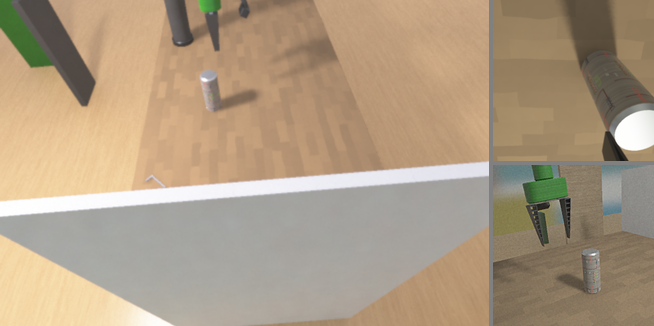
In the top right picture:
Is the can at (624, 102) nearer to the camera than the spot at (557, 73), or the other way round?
The can at (624, 102) is closest.
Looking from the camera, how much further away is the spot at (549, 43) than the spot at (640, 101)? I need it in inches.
3.7 in farther.
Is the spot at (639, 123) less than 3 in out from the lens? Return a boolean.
false
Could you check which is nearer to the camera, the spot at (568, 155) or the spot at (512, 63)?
Closer: the spot at (512, 63)
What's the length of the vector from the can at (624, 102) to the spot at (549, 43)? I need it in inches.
About 5.3 in.
